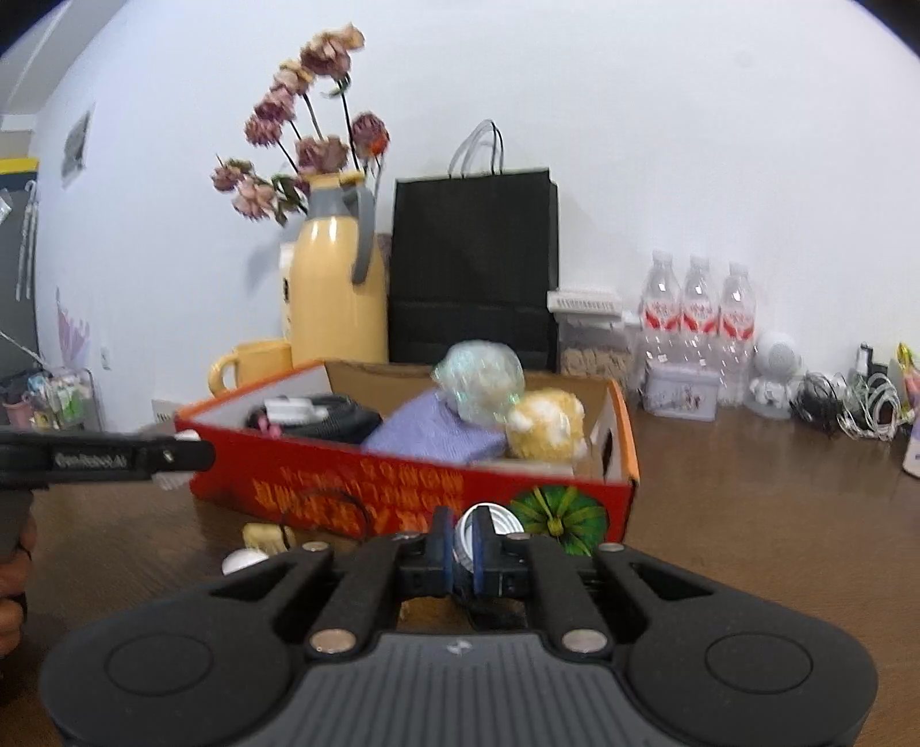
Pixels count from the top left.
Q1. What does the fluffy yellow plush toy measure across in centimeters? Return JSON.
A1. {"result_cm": 5.3}

